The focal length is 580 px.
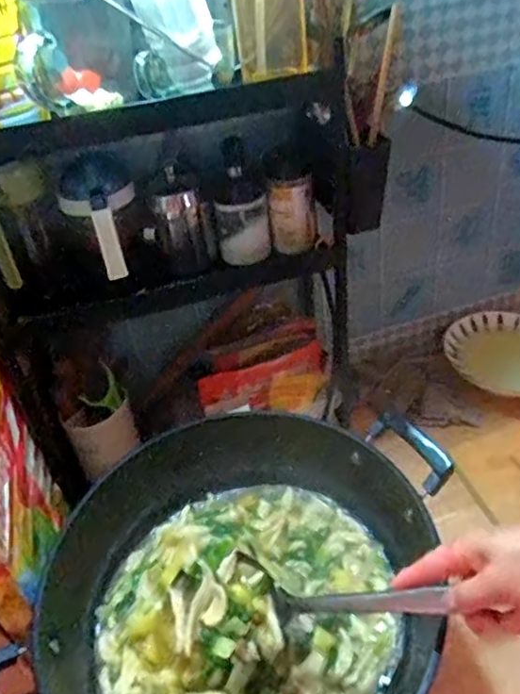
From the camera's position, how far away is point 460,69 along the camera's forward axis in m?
0.797

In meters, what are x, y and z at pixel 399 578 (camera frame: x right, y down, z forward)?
(0.114, 0.185, 0.491)

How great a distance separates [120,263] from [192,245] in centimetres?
11.7

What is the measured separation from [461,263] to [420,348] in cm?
17.7

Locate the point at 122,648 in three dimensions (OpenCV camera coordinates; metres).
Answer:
(-0.136, 0.295, 0.612)

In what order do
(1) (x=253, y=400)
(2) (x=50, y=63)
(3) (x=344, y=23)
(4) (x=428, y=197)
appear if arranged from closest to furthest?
(2) (x=50, y=63) → (3) (x=344, y=23) → (1) (x=253, y=400) → (4) (x=428, y=197)

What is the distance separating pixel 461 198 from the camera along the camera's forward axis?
935 millimetres

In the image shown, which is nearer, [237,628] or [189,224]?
[237,628]

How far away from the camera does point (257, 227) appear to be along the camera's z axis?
0.714 meters

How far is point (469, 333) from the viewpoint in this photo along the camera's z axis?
1.046 m

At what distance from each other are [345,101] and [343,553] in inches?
20.18

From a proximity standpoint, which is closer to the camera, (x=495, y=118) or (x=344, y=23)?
(x=344, y=23)

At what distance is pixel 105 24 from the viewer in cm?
53.2

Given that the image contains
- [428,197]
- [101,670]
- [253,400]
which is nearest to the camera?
[101,670]

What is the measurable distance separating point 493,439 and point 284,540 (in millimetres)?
406

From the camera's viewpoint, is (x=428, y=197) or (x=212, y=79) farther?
(x=428, y=197)

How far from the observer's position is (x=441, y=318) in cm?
106.5

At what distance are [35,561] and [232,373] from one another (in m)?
0.324

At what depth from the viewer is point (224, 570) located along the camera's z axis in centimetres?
58.6

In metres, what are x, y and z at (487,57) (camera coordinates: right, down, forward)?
(0.327, -0.415, 0.786)

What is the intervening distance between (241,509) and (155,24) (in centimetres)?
55.0

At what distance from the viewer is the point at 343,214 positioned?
73.5 cm

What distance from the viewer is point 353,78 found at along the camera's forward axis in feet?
2.312
